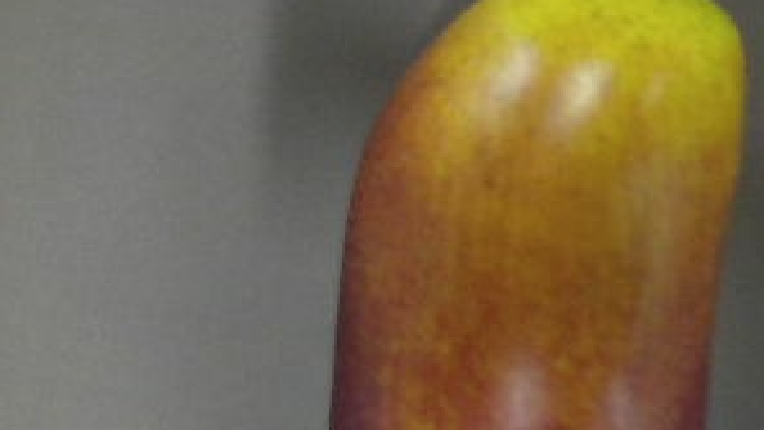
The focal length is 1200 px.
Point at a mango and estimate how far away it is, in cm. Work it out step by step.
Pixel: (544, 189)
Endpoints: (340, 297), (708, 344)
Apparent size = √((708 − 340)² + (344 − 297)²) = 371 px
Physical size ≈ 5.6 cm
Distance from the camera = focal length × physical size / apparent size = 1200 × 5.6 / 371 = 18.1 cm
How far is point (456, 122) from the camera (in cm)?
17.1
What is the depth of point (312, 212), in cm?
22.1
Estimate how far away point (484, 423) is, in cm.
17.3
